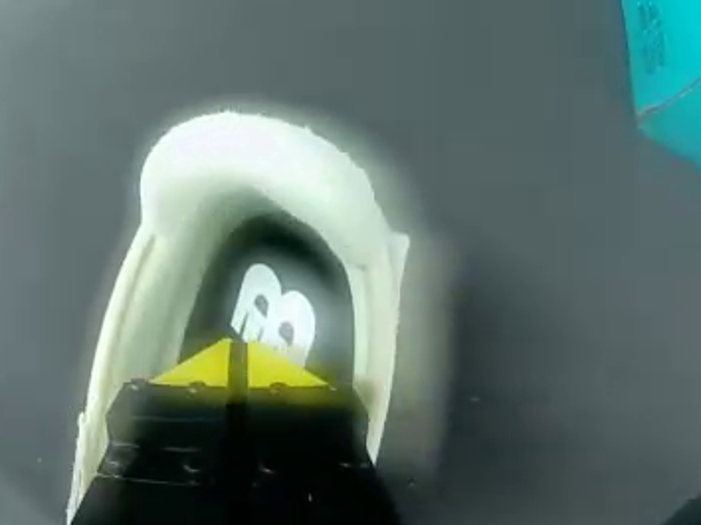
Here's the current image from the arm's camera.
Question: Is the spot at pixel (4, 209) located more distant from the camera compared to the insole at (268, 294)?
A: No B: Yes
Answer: B

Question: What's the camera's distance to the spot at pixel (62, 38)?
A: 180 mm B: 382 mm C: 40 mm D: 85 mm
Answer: A

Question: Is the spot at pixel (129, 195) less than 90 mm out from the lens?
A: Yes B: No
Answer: B

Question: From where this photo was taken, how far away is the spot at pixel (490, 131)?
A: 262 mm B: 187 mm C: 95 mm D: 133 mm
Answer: B

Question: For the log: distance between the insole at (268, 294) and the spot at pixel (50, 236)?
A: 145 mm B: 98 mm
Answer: A

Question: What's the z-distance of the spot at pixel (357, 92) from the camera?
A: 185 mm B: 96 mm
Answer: A

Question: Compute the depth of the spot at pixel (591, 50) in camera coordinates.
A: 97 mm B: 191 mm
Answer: B

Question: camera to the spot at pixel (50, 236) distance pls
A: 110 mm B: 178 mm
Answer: B

